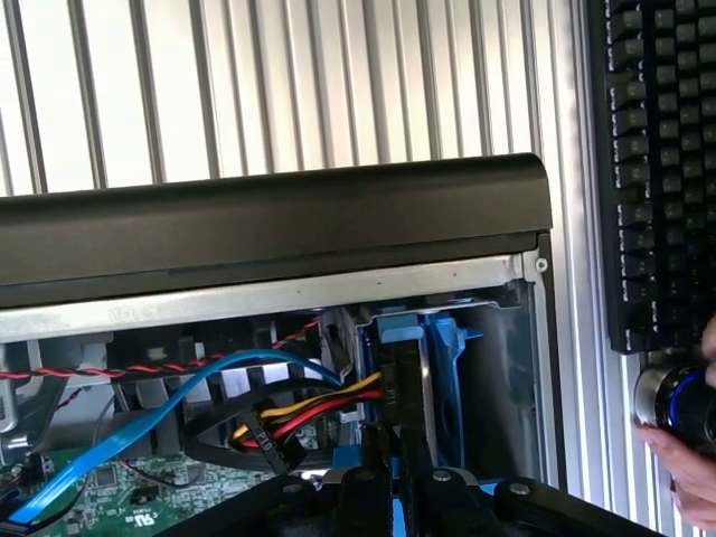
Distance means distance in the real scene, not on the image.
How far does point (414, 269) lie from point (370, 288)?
0.056 ft

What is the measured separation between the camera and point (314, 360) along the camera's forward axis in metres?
0.221

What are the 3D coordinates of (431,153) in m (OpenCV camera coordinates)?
(0.056, -0.090, 0.330)

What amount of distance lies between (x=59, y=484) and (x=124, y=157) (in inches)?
8.44

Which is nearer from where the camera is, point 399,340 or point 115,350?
point 399,340

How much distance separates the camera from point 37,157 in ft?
0.980

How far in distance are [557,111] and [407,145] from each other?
0.122 metres

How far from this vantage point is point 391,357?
175 millimetres

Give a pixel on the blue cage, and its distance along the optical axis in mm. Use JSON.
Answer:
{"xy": [458, 370], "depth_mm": 199}

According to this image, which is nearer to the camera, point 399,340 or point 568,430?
point 399,340

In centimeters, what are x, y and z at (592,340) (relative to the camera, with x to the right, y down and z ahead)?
(19.0, 5.4, 35.3)

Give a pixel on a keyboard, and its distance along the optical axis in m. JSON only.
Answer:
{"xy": [659, 169], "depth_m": 0.316}

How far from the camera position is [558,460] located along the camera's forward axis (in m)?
0.169

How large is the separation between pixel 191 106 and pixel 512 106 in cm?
23.7

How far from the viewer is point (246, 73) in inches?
12.24

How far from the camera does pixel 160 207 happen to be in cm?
14.8

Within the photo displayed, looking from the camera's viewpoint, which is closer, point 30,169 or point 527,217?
point 527,217

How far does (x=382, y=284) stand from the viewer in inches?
6.14

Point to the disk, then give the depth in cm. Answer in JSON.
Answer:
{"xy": [403, 392], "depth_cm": 17.6}

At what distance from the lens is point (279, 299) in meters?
0.152
